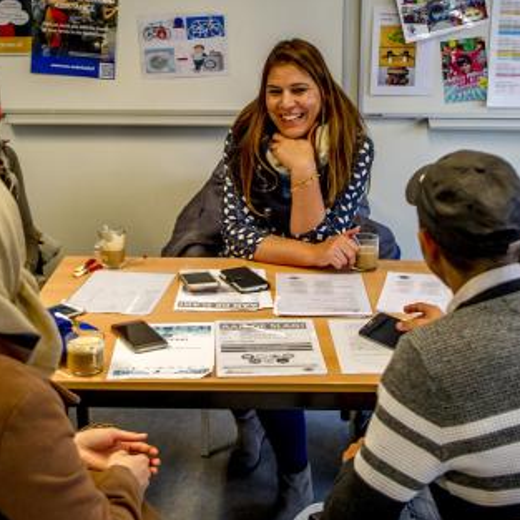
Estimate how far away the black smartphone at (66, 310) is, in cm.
195.1
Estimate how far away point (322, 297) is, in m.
2.08
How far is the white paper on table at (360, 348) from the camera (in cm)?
173.9
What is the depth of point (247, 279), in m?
2.17
